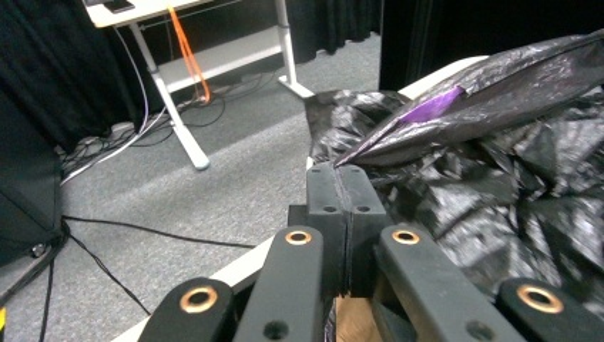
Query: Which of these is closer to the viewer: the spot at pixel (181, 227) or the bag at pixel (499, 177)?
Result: The bag at pixel (499, 177).
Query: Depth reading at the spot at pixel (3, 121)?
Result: Roughly 1.23 meters.
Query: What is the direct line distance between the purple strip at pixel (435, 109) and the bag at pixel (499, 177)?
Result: Roughly 0.05 meters.
